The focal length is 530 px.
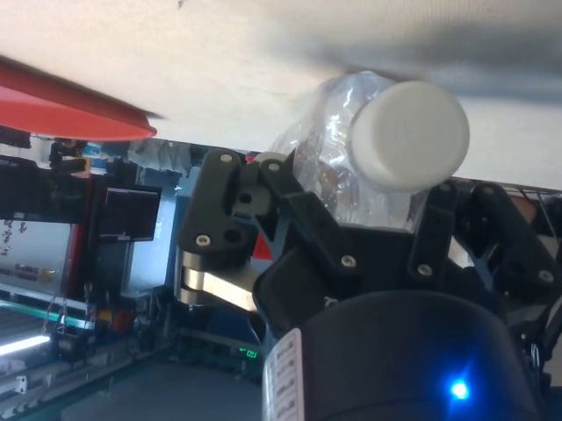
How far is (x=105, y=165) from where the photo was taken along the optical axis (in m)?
2.841

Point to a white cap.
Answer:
[408,136]

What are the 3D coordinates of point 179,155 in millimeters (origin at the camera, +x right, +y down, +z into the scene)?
(-424, -264, 2196)

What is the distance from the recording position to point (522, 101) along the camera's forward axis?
240 millimetres

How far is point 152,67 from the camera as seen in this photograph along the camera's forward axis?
0.949ft

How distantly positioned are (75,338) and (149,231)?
79.5 cm

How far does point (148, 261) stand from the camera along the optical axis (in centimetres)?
508.3

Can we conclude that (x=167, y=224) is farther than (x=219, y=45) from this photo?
Yes

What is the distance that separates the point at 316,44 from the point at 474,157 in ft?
0.968

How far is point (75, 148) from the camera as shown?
7.381 feet

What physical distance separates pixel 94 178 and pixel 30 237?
2.039 metres

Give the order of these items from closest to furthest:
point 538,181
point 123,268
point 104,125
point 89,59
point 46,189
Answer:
1. point 89,59
2. point 104,125
3. point 538,181
4. point 46,189
5. point 123,268

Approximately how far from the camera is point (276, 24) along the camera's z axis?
7.28 inches

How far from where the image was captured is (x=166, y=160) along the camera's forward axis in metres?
2.163

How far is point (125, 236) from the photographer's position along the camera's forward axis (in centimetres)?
312.1

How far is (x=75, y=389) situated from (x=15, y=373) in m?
0.387

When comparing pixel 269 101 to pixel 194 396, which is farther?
pixel 194 396

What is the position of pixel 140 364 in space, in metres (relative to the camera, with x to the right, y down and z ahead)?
(-1.040, 1.065, 3.944)
